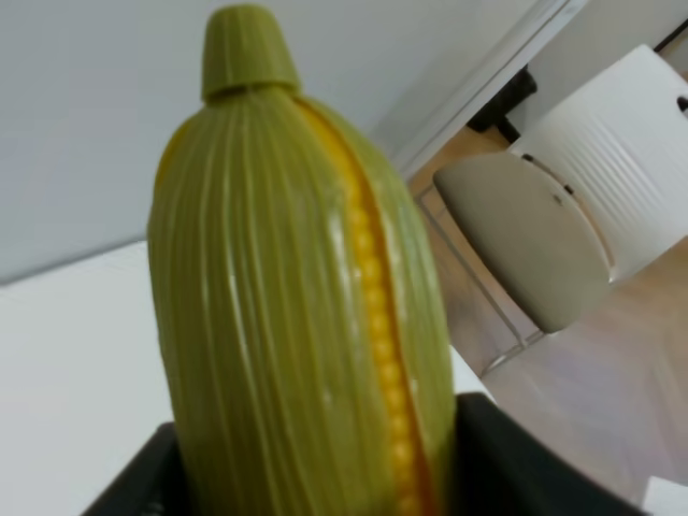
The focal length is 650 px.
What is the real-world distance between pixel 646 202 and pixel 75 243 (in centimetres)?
149.4

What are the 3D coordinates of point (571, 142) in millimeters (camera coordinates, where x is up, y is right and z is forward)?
(297, 554, 1641)

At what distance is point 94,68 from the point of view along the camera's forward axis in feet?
0.93

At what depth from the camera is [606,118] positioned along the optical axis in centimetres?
160.6

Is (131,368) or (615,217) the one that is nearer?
(131,368)

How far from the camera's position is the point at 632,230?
1622 mm

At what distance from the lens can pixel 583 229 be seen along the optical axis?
62.18 inches

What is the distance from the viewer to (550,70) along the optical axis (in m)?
2.71

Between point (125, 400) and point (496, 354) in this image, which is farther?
point (496, 354)

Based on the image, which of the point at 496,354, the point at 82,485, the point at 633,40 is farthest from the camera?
the point at 633,40

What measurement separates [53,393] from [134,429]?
0.05m

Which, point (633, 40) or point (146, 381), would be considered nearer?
point (146, 381)

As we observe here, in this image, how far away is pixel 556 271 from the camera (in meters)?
1.37

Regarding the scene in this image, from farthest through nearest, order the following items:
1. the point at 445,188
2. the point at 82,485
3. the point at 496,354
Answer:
1. the point at 496,354
2. the point at 445,188
3. the point at 82,485

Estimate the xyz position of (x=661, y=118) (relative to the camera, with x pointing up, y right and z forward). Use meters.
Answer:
(0.339, 0.742, 1.568)

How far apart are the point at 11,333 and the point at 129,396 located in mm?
72

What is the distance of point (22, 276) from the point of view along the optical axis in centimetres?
39.0

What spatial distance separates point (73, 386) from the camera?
36.1cm

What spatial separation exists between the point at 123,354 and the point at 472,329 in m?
1.50

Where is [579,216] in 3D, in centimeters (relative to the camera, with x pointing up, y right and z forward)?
(11.0, 56.8, 161.8)

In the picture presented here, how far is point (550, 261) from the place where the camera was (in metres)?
1.38

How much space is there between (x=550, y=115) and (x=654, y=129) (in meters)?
0.24

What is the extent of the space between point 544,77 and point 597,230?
1276mm
